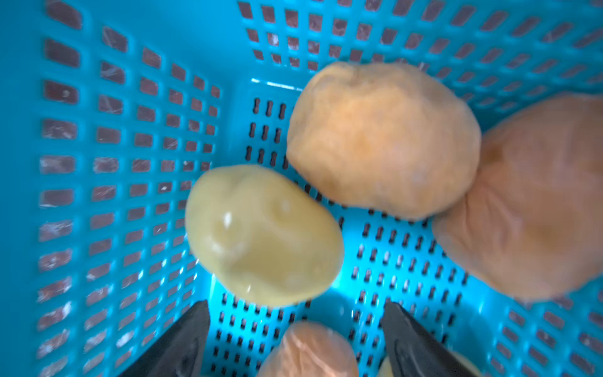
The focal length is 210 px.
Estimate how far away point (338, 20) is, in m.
0.090
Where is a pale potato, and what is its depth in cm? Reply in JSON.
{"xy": [261, 235], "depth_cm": 10.3}
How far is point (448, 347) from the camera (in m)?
0.150
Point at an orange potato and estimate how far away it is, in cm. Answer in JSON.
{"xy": [310, 349], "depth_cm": 13.0}
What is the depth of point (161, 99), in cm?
9.6
